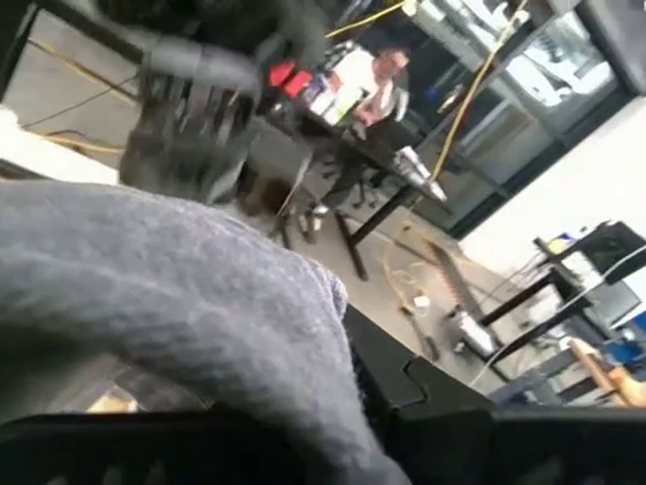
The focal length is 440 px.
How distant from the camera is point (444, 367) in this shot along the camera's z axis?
3226 millimetres

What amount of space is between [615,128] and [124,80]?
462.3 cm

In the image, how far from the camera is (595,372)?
2.455m

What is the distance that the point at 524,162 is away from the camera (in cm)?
497.2

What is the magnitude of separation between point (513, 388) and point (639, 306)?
9.226 feet

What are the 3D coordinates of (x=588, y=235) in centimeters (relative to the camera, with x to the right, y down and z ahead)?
(198.5, -5.5, 341.0)

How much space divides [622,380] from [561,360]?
1.133 ft

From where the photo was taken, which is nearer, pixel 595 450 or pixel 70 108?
pixel 595 450

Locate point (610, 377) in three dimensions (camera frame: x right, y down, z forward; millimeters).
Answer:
(1527, 723, 2428)

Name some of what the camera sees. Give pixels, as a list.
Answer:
- cloth [120, 270]

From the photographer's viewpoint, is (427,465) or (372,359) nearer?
(427,465)

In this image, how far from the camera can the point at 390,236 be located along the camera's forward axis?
4.478 m

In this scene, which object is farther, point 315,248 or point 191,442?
point 315,248

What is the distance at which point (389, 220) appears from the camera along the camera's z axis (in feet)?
15.732

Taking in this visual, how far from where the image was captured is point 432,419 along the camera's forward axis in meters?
0.052

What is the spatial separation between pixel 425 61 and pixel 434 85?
24.9 centimetres

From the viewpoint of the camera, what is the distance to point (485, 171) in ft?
16.225

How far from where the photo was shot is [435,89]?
13.239 ft
